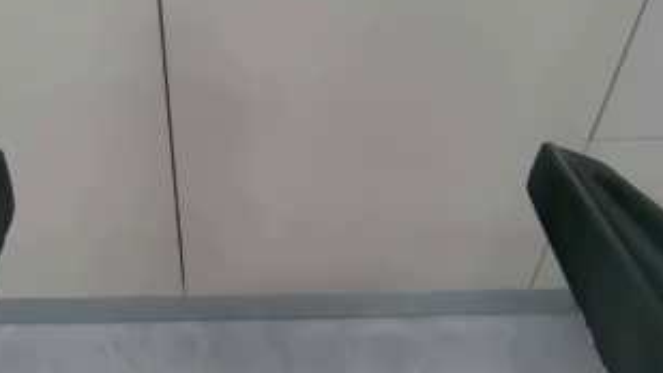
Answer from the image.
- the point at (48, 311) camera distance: 0.900 metres
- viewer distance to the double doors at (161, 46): 0.609 metres
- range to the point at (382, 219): 0.797 metres
